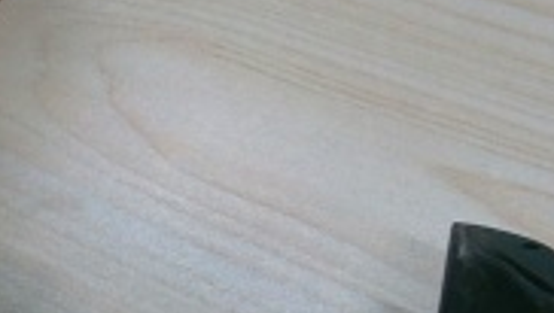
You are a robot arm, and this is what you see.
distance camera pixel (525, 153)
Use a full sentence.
Seen from the camera, pixel (525, 153) lies at a depth of 13.4 cm.
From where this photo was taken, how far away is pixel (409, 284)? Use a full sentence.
The distance from the camera to pixel (409, 284) is 11.4 cm.
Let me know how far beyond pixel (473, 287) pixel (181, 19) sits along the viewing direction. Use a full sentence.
Relative to the camera, pixel (181, 19) is deeper than pixel (473, 287) by 5.6 cm.
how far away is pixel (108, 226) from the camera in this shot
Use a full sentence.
The camera sees pixel (108, 226) at a depth of 11.2 cm.
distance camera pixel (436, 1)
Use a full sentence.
Pixel (436, 1) sits 15.6 cm from the camera.
